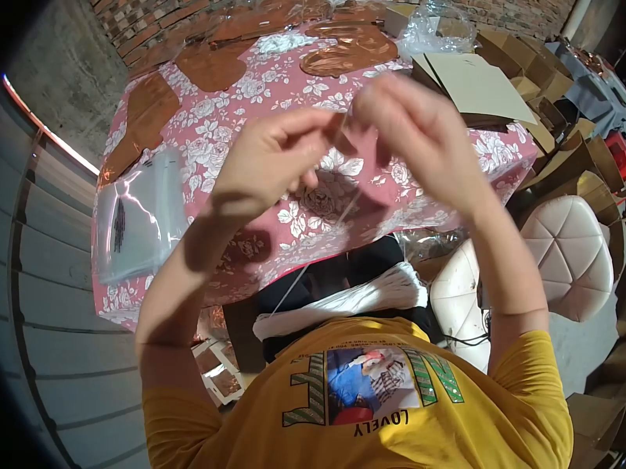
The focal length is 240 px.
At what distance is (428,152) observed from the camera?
0.400ft

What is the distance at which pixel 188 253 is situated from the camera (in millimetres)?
190

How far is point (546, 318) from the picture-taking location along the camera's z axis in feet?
0.54

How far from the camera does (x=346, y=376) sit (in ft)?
0.71

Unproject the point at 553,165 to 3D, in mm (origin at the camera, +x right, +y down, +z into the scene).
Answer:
(1130, -326, 672)

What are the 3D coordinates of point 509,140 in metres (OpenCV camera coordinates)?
(0.379, -0.185, 0.327)

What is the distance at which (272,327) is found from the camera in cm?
50.9

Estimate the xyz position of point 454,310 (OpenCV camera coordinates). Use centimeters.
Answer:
(38.2, 21.5, 55.4)

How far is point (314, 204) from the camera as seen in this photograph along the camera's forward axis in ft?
1.09

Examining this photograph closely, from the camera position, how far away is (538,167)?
72.1 centimetres

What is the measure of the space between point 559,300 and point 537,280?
0.61 meters

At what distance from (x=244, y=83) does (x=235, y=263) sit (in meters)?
0.38

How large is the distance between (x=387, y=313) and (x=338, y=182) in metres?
0.30

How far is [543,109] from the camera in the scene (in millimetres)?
922

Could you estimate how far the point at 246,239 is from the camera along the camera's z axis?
1.081 ft
